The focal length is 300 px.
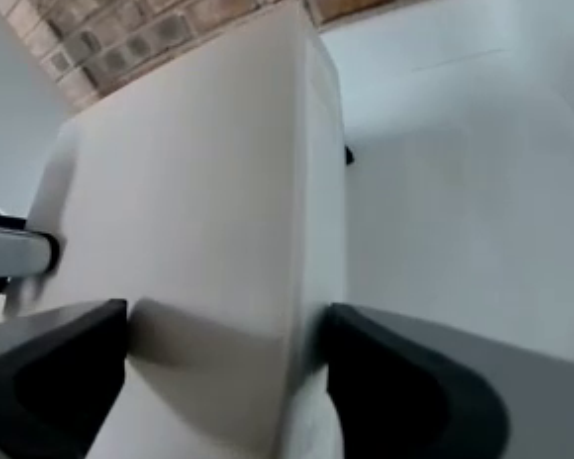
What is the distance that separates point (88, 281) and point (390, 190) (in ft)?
0.848

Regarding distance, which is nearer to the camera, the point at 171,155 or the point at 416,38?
the point at 171,155

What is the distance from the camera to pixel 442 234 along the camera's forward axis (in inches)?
10.01

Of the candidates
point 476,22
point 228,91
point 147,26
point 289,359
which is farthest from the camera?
point 147,26

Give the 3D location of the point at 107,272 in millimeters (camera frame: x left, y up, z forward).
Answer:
(67, -19, 103)

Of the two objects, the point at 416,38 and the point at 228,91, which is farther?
the point at 416,38

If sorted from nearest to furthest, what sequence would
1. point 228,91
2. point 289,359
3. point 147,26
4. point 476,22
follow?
1. point 289,359
2. point 228,91
3. point 476,22
4. point 147,26

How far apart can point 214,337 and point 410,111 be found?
0.321m

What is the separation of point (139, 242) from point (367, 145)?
0.273 metres

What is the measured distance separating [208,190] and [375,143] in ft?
0.854

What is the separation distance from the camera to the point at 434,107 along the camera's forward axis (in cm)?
30.4

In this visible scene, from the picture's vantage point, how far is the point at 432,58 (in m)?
0.329

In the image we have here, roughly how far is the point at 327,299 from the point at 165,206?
61 millimetres

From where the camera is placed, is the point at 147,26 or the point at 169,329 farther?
the point at 147,26

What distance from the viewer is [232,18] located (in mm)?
363

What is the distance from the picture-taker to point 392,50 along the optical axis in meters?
0.327

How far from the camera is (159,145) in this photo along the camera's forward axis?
0.101 m

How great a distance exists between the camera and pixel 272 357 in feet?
0.252

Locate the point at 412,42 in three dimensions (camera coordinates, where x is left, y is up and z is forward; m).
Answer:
(-0.164, 0.218, 0.317)

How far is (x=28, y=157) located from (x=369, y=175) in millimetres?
493

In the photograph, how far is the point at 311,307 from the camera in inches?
3.26

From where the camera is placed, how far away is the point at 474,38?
11.85 inches

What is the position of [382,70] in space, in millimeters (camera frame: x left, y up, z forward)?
(-131, 197, 349)
